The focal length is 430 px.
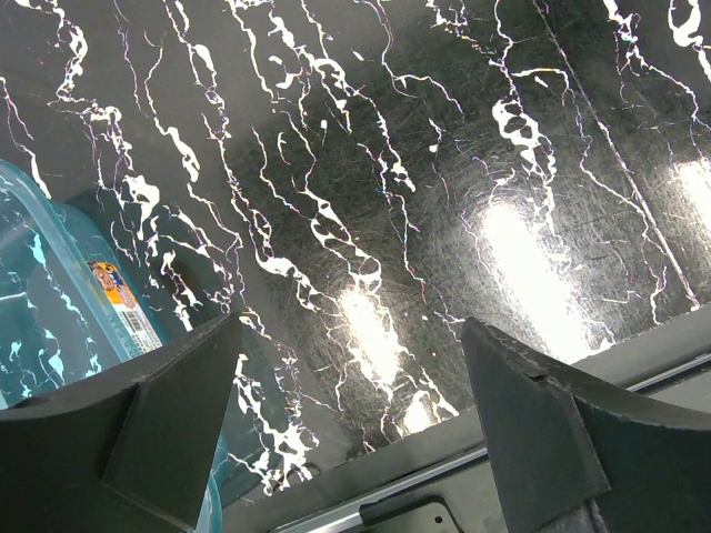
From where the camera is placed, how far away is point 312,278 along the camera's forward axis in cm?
36.1

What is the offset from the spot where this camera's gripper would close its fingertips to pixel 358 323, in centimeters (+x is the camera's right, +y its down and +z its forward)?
(0.3, 2.4, 20.7)

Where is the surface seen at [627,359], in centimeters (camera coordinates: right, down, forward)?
(20.2, 6.6, 32.1)

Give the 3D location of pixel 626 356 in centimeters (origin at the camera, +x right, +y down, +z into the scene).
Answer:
(20.1, 6.5, 32.1)

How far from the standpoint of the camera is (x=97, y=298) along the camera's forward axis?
30.7cm

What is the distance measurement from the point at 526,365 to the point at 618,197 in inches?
10.77

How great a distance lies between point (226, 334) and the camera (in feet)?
0.437

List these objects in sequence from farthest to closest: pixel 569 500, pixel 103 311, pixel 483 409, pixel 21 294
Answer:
pixel 21 294 > pixel 103 311 > pixel 483 409 > pixel 569 500

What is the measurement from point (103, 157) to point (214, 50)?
14.0 centimetres

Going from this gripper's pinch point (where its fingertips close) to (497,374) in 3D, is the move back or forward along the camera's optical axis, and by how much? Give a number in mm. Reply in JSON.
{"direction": "back", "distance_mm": 32}

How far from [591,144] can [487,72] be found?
0.308ft

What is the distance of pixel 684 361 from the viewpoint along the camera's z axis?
314mm

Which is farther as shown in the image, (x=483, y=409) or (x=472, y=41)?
(x=472, y=41)

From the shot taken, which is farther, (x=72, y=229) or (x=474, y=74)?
(x=72, y=229)

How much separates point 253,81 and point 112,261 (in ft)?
0.645

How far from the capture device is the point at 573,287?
12.75 inches

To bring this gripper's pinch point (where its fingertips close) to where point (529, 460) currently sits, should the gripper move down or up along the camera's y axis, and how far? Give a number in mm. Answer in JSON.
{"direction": "down", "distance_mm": 23}

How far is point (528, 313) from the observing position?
13.04 inches

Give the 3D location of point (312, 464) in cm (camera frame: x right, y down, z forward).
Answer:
(-3.8, 16.8, 37.2)

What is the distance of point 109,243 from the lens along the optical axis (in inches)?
15.54

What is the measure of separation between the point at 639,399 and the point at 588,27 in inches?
12.81

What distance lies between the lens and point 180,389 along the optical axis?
10.0 centimetres

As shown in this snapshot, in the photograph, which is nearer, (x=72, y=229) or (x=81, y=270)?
(x=81, y=270)

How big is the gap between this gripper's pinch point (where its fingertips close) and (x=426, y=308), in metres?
0.204

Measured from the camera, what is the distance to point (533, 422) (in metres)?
0.093

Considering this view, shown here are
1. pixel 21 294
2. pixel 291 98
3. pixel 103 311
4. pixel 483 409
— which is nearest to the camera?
pixel 483 409

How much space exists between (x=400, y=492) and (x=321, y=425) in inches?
3.39
